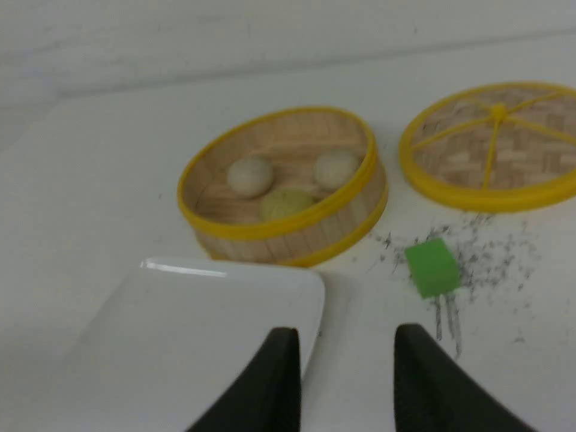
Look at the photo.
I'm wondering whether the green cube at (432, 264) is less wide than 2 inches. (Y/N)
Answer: Y
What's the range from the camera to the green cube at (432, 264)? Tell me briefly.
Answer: In this image, the depth of the green cube at (432, 264) is roughly 17.6 inches.
